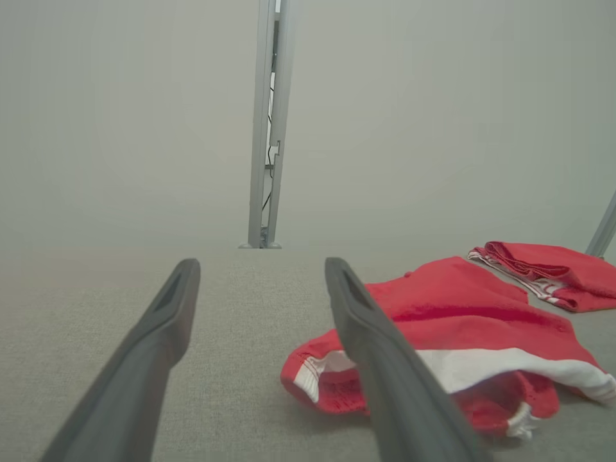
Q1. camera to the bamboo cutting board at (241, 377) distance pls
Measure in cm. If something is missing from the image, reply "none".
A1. none

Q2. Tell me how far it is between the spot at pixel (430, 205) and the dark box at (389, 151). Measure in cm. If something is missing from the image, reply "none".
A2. none

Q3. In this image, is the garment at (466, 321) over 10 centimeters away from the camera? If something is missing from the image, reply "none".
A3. Yes.

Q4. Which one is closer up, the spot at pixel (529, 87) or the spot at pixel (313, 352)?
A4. The spot at pixel (313, 352).

